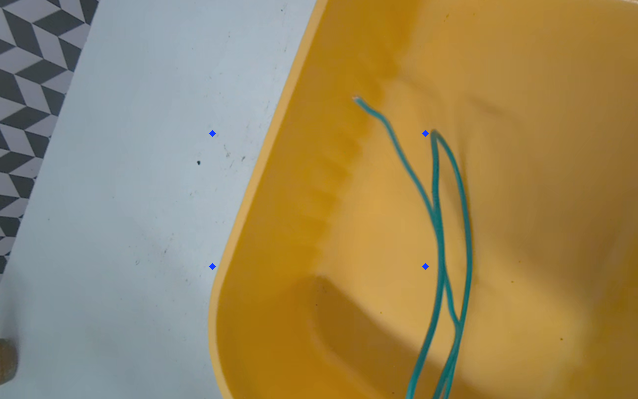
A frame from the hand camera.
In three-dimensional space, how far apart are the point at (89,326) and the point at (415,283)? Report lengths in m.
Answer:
0.311 meters
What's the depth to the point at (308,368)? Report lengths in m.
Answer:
0.174 meters
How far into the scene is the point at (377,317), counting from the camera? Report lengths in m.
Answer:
0.176 meters
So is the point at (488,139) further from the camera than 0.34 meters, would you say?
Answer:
no
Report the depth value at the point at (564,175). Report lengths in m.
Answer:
0.139 meters
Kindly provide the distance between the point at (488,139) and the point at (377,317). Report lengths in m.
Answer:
0.105 meters
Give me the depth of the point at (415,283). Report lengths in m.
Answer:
0.167 meters
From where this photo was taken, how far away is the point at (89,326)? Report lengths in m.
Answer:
0.325 meters
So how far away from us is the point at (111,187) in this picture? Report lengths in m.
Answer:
0.335 meters
